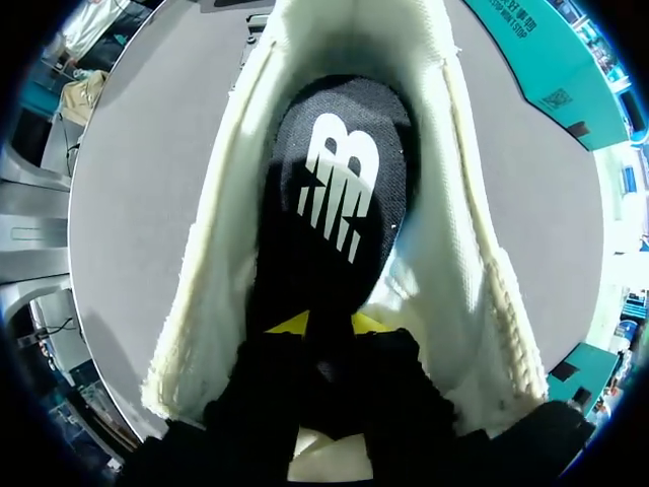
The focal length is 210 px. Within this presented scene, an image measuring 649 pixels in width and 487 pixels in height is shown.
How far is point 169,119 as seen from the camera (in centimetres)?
13.1

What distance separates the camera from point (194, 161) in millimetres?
131

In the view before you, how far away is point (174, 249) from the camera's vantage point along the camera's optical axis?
131 millimetres

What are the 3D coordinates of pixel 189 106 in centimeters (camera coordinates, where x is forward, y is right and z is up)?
(13.1, -12.1, 11.0)

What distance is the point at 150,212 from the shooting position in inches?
5.14

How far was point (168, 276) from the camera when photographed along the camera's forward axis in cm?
13.0

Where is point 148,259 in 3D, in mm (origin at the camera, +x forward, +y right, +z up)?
(130, -149, -21)

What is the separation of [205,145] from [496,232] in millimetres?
237

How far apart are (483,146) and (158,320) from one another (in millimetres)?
313

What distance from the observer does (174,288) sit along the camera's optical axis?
5.13 inches

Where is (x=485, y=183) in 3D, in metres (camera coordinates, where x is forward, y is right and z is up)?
(0.136, 0.125, 0.041)

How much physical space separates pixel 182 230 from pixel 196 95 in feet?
0.387

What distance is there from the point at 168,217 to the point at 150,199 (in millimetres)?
30

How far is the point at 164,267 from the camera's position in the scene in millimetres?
130

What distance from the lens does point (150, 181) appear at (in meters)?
0.131

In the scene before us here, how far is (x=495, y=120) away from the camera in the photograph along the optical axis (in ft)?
0.450

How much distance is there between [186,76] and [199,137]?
3.50 inches

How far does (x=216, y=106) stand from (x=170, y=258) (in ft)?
0.407
